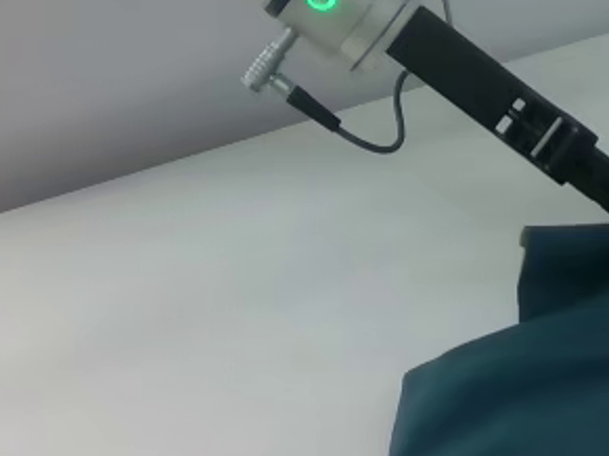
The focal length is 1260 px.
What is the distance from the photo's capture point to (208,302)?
25.18 inches

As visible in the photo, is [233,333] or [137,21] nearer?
[233,333]

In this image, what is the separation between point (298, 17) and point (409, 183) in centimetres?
21.4

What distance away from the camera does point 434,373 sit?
510 millimetres

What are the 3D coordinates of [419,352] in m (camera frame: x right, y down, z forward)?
(0.050, 0.054, 0.550)

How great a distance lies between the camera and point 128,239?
73.3cm

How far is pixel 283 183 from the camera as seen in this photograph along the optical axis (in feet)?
2.49

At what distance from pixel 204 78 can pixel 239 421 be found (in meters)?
0.36

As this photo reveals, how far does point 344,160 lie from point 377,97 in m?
0.12

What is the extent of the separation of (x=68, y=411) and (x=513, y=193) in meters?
0.25

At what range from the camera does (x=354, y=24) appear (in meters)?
0.52

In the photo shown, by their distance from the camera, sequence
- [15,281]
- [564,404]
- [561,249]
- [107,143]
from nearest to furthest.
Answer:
1. [564,404]
2. [561,249]
3. [15,281]
4. [107,143]

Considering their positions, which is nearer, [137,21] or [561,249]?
[561,249]

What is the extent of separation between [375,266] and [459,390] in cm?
14.8

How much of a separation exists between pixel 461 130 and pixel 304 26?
26.3 cm

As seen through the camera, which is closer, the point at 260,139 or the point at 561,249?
the point at 561,249

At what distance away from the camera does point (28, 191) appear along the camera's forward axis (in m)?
0.85

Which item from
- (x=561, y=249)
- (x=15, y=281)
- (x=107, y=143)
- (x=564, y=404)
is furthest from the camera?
(x=107, y=143)

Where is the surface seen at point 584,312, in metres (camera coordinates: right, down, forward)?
(0.116, 0.036, 0.523)

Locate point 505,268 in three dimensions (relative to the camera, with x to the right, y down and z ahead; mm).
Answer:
(95, 20, 600)

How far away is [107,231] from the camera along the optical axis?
75.2cm

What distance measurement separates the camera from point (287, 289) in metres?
0.63

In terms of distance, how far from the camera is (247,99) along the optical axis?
33.77 inches
